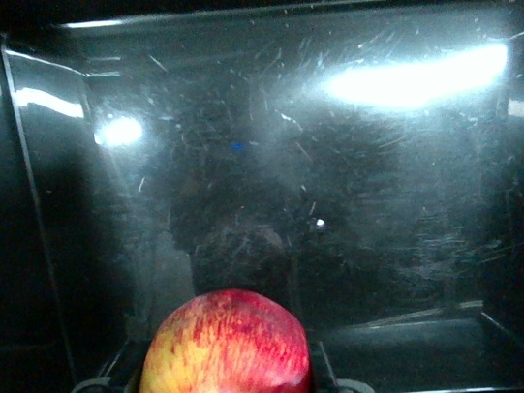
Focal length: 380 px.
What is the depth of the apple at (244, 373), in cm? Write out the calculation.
Physical span ≈ 5.8 cm
Endpoints: (142, 373), (310, 373)
Span in pixels = 310 - 142 = 168 px
Distance = focal length · physical span / span in pixels = 380 · 5.8 / 168 = 13.1 cm
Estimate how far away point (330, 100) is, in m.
0.18
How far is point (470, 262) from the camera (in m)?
0.20
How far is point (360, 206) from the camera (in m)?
0.20
